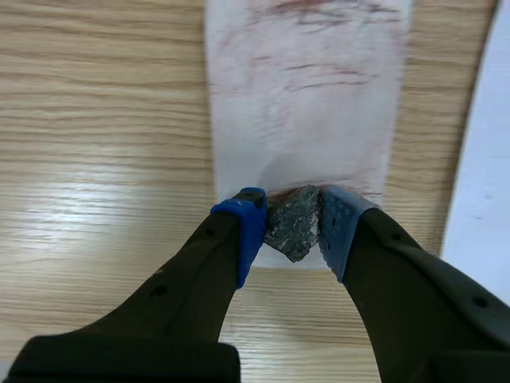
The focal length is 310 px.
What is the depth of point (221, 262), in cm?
9.6
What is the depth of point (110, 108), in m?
0.119
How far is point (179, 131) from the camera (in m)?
0.121
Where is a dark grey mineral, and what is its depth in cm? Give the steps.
Pixel: (292, 217)
Opposite edges: (266, 222), (318, 224)
Apparent size = sqrt((318 - 266)^2 + (224 - 222)^2) = 52 px
True size ≈ 2.1 cm
Depth = focal length * true size / apparent size = 310 * 2.1 / 52 = 12.5 cm
